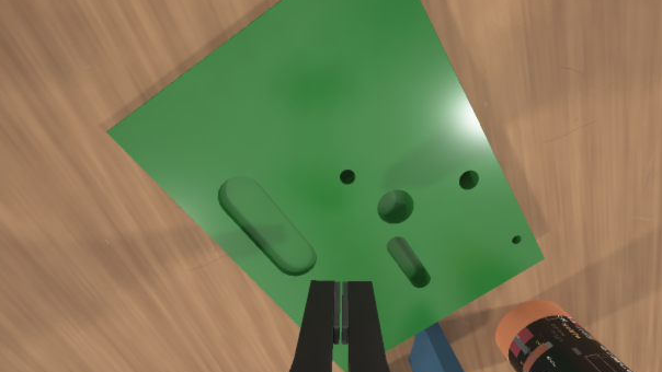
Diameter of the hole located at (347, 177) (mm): 9
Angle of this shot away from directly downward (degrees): 21
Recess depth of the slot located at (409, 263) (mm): 9
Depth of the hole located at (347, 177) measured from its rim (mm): 12
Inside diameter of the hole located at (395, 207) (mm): 22
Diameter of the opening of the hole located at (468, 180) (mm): 12
